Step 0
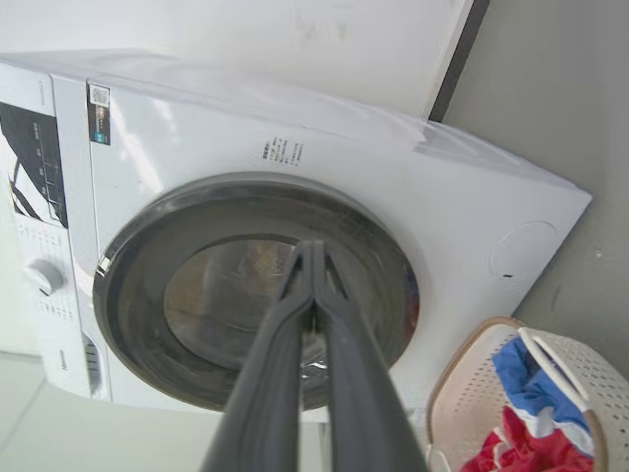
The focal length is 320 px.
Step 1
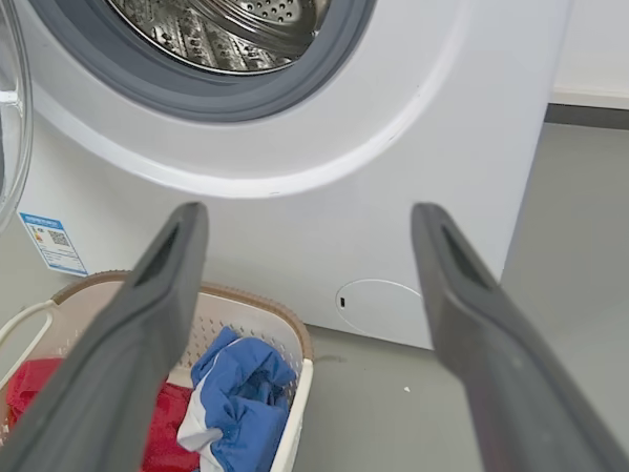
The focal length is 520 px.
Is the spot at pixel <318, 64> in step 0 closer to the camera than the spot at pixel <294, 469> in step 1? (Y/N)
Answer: N
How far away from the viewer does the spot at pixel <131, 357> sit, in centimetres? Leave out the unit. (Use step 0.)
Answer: 52.5
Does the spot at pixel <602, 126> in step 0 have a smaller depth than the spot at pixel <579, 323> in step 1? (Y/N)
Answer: Y
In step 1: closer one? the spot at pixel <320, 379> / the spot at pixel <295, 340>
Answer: spot at pixel <295, 340>
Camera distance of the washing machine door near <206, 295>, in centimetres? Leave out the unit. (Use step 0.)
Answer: 53.6
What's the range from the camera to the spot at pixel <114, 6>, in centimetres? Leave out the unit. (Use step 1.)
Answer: 52.0
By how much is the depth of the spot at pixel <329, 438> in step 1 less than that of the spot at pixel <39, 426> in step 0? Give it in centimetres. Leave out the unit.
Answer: 31.2
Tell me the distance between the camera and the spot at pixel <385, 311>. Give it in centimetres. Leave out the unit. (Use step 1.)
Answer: 61.6
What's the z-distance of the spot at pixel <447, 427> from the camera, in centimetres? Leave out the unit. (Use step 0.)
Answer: 58.7
